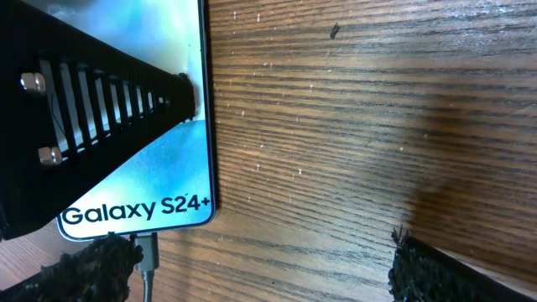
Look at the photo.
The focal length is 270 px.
**Question:** If we only count the gripper's forward direction, how far is the phone from the fingertips?
**Answer:** Around 4.9 cm forward.

**Question:** What lateral correction lines the TCP up with the phone?
**Answer:** Approximately 5.9 cm to the left.

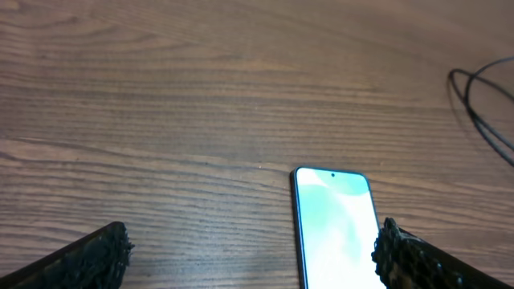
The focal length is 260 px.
**Question:** If we only count the gripper's forward direction, how far is the phone from the fingertips?
**Answer:** Around 9.0 cm forward.

**Question:** What lateral correction lines the TCP up with the phone?
**Answer:** Approximately 6.4 cm to the right.

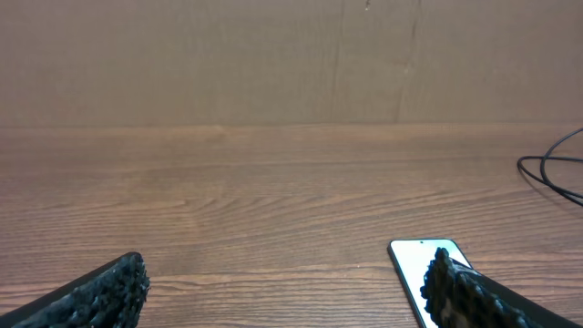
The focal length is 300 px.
**Question:** If we only count the gripper's forward direction, how far is the phone from the fingertips?
**Answer:** Around 16.9 cm forward.

**Question:** What lateral correction lines the TCP up with the phone?
**Answer:** Approximately 12.8 cm to the right.

